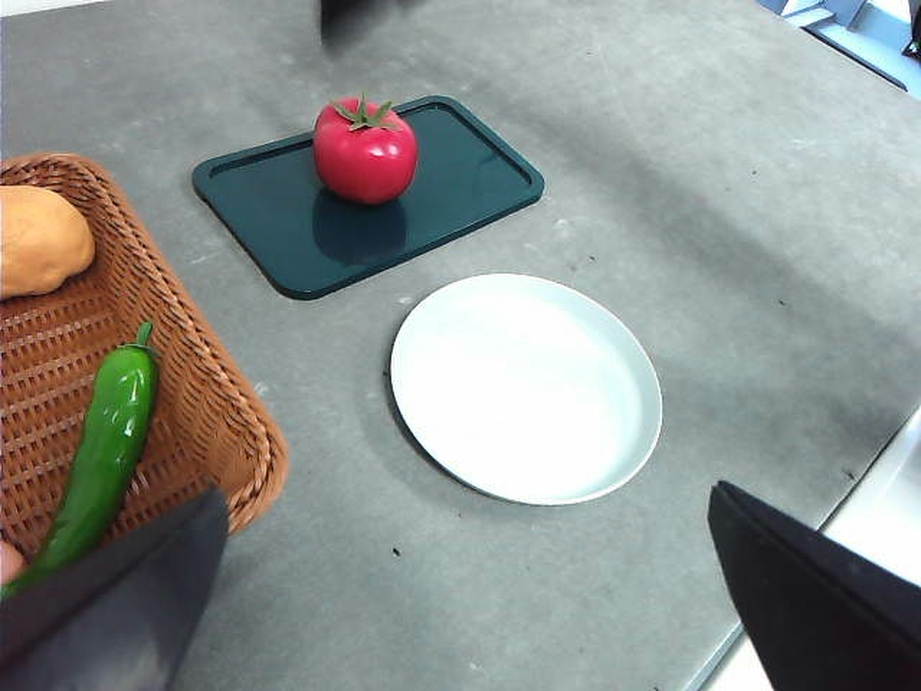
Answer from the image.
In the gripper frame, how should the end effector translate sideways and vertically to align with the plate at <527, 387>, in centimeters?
right: 3.8 cm, then down: 11.5 cm
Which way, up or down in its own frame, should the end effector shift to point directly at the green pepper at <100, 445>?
down
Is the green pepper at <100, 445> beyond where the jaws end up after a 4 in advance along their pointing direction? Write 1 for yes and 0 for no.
1
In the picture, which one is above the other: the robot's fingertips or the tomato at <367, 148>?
the tomato at <367, 148>
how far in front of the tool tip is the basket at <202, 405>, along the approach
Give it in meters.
about 0.220 m
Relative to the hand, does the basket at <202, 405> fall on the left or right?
left
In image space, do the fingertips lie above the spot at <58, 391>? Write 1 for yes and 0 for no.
0
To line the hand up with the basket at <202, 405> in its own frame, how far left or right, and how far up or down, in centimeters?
left: 14.9 cm, then down: 8.5 cm
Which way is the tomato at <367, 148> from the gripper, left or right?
left
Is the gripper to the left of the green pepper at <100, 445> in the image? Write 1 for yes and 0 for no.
0
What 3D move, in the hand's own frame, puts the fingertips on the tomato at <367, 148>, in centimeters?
left: 7.9 cm, then up: 3.8 cm, then forward: 41.0 cm
